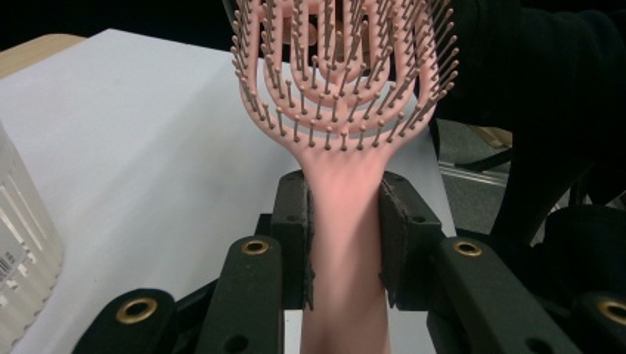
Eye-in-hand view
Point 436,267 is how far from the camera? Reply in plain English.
The camera's distance to point 436,267 comes out to 0.072 m.

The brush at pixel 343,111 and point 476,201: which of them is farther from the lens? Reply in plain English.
Of the brush at pixel 343,111 and point 476,201, the one sitting further away is point 476,201.

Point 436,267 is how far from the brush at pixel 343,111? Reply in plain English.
As the crow flies, the brush at pixel 343,111 to point 436,267 is 0.048 m.

